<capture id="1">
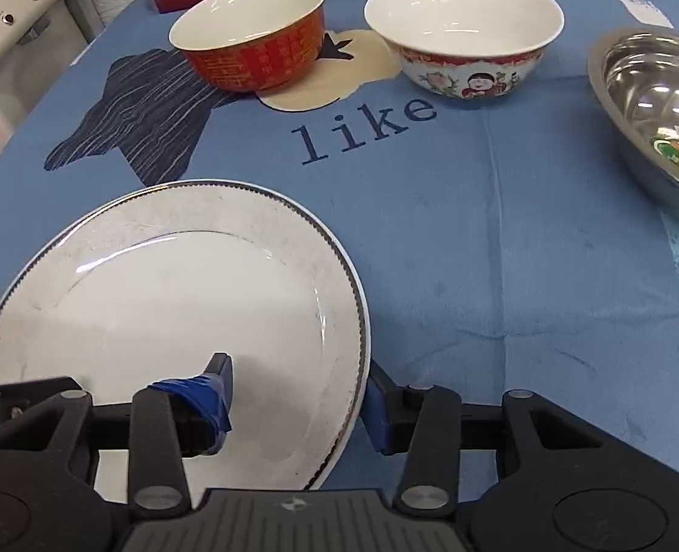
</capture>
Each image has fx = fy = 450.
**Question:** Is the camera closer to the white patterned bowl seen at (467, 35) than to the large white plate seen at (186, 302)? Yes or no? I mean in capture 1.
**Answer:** no

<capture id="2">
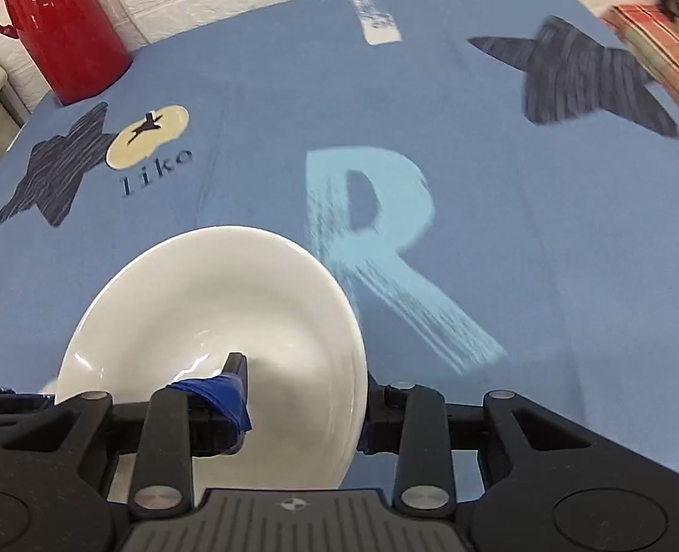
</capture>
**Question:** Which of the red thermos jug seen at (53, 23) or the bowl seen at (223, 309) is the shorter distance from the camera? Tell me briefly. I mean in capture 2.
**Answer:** Looks like the bowl.

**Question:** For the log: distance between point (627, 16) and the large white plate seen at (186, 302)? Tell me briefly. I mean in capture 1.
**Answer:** Just about 395 mm.

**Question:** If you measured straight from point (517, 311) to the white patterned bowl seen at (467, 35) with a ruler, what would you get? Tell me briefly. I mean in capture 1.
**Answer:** About 182 mm.

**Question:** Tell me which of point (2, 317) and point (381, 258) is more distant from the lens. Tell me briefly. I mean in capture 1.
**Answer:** Point (381, 258), by depth.

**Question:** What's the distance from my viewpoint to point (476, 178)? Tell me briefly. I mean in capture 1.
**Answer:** 213 mm or so.

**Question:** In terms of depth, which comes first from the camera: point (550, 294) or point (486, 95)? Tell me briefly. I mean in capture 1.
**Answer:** Point (550, 294) is closer to the camera.

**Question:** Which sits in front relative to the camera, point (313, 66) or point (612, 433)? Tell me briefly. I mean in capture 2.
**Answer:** Point (612, 433) is closest.

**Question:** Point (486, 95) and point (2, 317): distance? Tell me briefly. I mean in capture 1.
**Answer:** 254 mm

